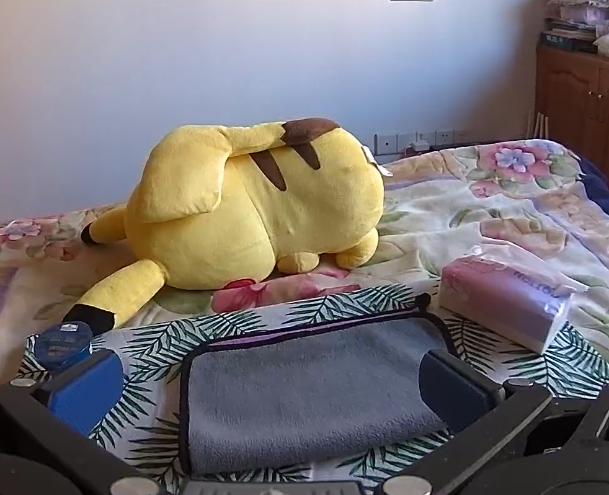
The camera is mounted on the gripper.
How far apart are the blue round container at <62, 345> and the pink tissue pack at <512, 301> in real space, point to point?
Approximately 49.1 centimeters.
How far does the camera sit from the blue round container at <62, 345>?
Approximately 43.0 centimeters.
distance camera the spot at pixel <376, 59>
Approximately 157.8 centimeters.
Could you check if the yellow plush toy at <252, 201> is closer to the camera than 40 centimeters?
No.
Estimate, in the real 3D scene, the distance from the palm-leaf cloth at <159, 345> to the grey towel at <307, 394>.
Approximately 20.1 centimeters.
